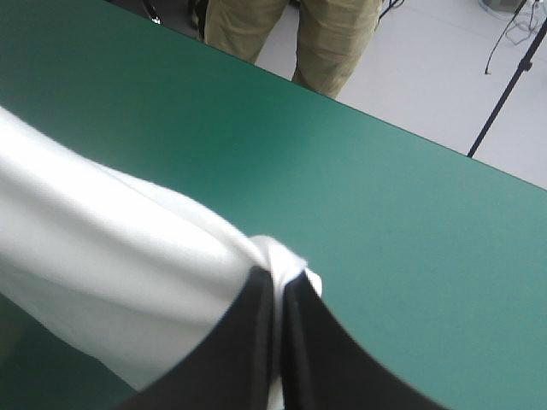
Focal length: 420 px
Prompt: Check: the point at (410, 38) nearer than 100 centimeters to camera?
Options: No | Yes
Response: No

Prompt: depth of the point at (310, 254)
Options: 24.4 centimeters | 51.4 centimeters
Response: 51.4 centimeters

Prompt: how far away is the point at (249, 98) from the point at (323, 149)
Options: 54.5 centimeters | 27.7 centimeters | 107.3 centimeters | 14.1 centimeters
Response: 14.1 centimeters

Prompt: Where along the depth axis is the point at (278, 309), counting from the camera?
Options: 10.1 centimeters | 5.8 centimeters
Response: 10.1 centimeters

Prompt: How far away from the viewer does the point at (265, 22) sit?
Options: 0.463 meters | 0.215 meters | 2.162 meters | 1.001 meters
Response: 1.001 meters

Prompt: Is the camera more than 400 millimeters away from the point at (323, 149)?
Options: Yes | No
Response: Yes

